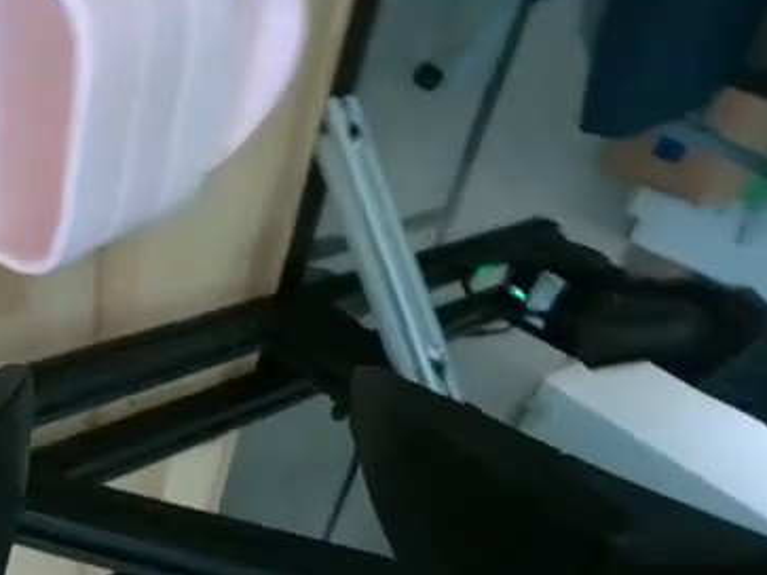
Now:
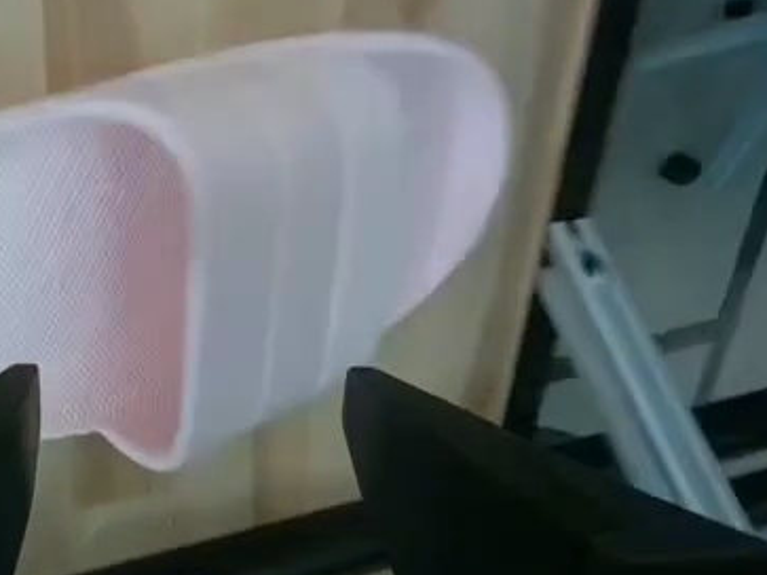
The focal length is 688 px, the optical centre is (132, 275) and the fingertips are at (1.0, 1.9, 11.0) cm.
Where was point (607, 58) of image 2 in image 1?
out of view
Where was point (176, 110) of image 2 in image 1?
out of view
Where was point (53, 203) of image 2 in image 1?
out of view
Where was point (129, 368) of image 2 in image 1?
[9, 189]
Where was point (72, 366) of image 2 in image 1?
out of view
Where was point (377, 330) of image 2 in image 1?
[200, 170]
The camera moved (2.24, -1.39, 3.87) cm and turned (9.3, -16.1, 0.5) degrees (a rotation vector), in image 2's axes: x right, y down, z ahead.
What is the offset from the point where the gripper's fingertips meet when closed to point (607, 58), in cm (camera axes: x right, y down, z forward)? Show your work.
In image 1: out of view, so can't triangulate
Estimated depth: about 23.8 cm
Right of the camera: about 16.7 cm
Down from the camera: about -7.6 cm
From the fingertips = (right, down, depth) - fingertips = (16.7, -7.6, 23.8) - (1.0, 1.9, 11.0) = (15.7, -9.5, 12.8) cm
Is that point where the fingertips would close? no
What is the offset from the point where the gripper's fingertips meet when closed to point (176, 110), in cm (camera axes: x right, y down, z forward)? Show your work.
In image 1: out of view, so can't triangulate
Estimated depth: about 13.9 cm
Right of the camera = (x - centre x) * depth / focal length = (176 - 132) * 13.9 / 688 = 0.9 cm
Down from the camera = (y - centre y) * depth / focal length = (110 - 275) * 13.9 / 688 = -3.3 cm
From the fingertips = (right, down, depth) - fingertips = (0.9, -3.3, 13.9) - (1.0, 1.9, 11.0) = (-0.1, -5.2, 2.9) cm
Is that point where the fingertips would close? no
